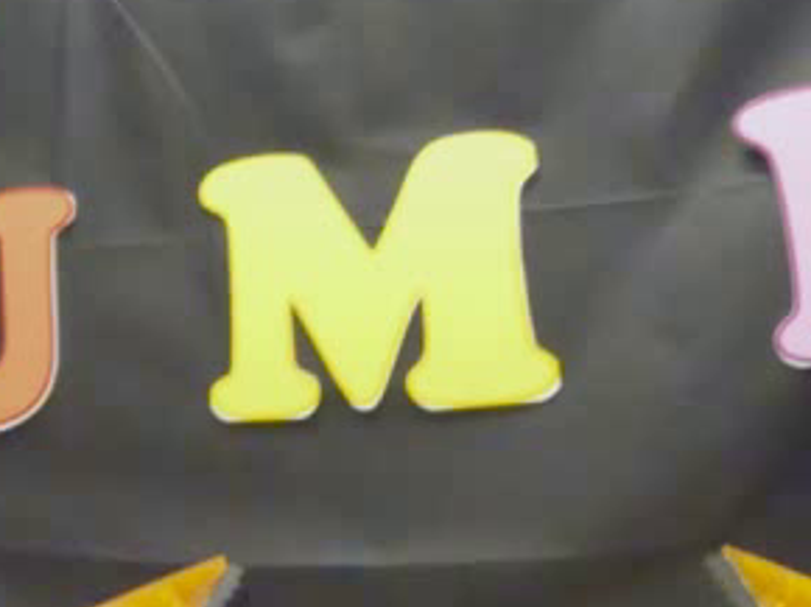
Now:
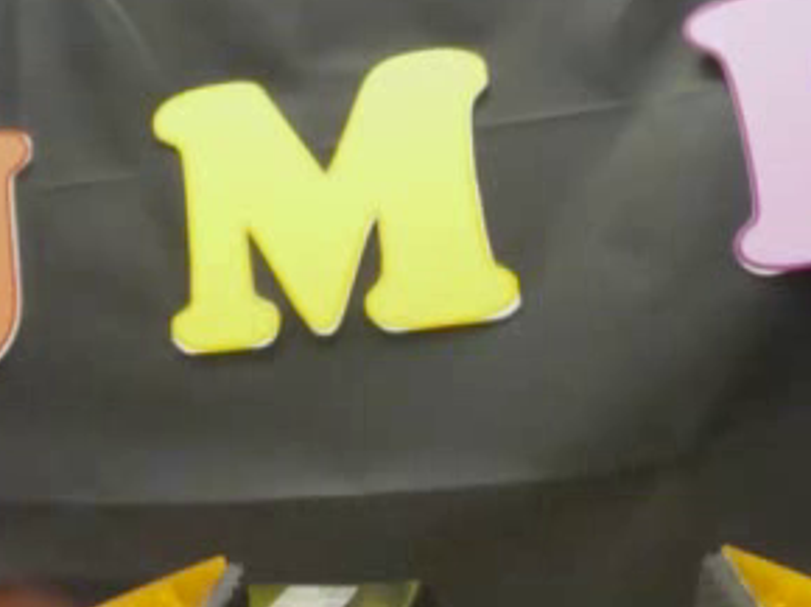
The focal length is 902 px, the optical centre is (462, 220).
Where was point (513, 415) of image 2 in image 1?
[548, 494]
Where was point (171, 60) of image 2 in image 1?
[220, 126]
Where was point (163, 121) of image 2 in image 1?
[209, 189]
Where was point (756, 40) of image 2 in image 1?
[803, 135]
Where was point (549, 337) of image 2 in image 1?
[587, 420]
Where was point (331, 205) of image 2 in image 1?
[376, 282]
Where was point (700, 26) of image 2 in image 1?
[749, 119]
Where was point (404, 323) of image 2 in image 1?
[444, 401]
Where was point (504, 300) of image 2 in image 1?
[545, 383]
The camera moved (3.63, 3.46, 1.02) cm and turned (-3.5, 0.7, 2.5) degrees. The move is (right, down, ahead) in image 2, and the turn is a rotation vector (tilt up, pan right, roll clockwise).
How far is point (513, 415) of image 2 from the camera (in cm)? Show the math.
Match in image 1: (548, 494)
Lens distortion: too large to triangulate
Depth by eye: about 82.6 cm
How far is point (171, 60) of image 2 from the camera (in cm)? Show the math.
Match in image 1: (220, 126)
Lens distortion: too large to triangulate
Depth by eye: about 90.3 cm
